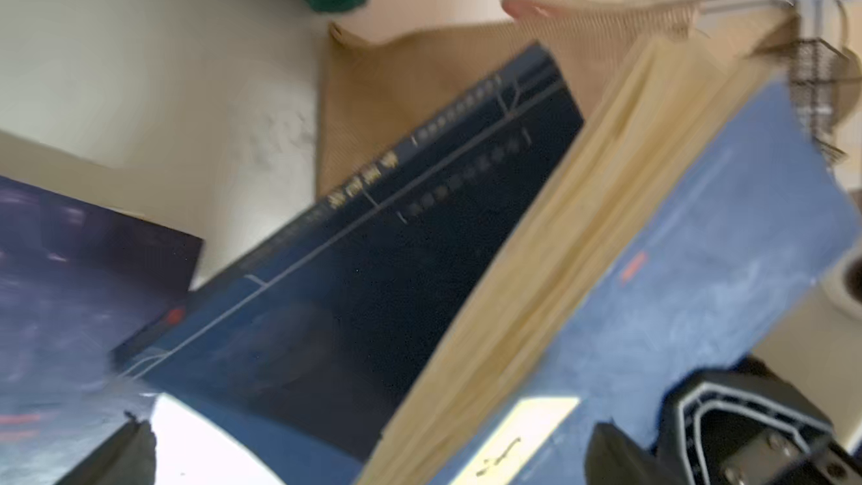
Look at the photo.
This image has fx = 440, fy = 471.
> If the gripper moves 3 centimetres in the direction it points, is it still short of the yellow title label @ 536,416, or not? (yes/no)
no
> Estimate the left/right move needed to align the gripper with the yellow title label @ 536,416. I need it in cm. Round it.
Something like 4 centimetres to the right.
